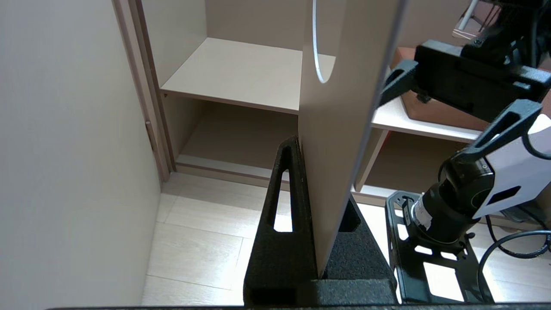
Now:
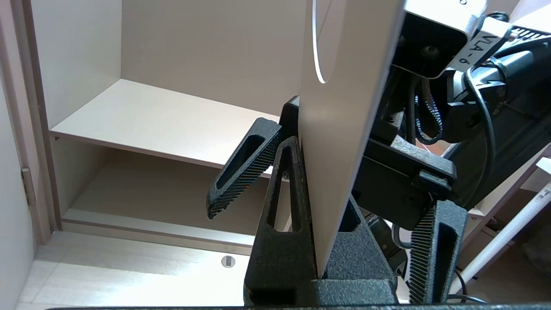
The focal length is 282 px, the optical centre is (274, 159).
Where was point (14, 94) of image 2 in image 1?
[135, 61]
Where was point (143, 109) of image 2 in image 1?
[230, 64]
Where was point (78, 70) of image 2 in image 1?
[175, 34]
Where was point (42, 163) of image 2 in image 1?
[158, 117]
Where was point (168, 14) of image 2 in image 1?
out of view
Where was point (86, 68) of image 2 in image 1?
[180, 31]
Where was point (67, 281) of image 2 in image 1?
[185, 210]
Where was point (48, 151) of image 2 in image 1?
[161, 107]
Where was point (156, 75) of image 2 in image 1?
[238, 30]
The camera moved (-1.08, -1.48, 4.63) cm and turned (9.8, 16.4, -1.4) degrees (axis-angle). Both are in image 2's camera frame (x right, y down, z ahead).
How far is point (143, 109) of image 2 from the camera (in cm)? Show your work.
Same point in image 1: (230, 64)
Lens distortion: small
Corrected for the turn = (230, 64) rotated by (-9.8, -16.4, 1.4) degrees = (147, 108)
Disparity in x = 147 - 143 = 4 px, too small to triangulate
Depth by eye: about 97.8 cm
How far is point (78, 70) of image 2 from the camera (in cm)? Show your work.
Same point in image 1: (175, 34)
Lens distortion: small
Corrected for the turn = (175, 34) rotated by (-9.8, -16.4, 1.4) degrees = (85, 71)
Disparity in x = 85 - 78 = 7 px, too small to triangulate
Depth by eye: about 83.0 cm
